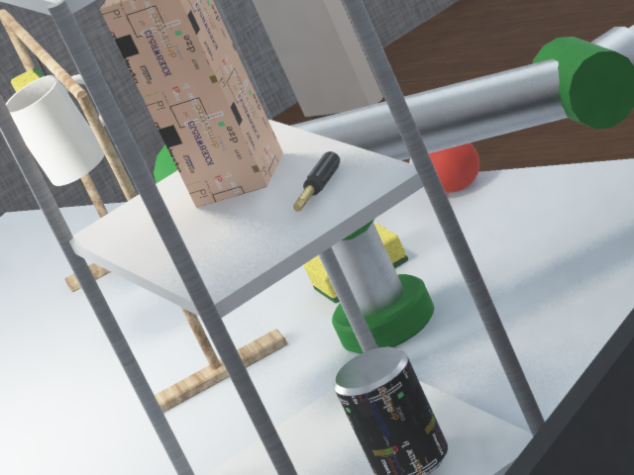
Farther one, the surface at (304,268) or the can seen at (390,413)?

the surface at (304,268)

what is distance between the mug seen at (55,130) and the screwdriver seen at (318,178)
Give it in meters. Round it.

0.6 m

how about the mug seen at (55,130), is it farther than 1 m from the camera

yes

